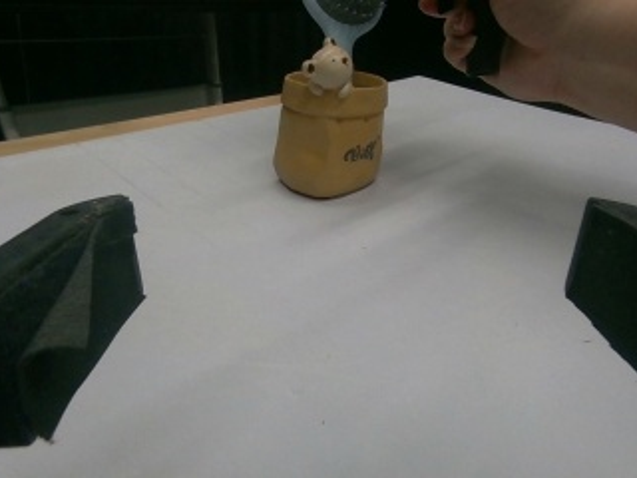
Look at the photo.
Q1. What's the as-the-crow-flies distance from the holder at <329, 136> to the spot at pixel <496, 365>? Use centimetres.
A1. 18.0 cm.

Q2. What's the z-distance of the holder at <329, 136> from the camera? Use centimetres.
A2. 29.5 cm.

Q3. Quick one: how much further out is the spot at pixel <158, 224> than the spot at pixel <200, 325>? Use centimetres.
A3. 7.7 cm.

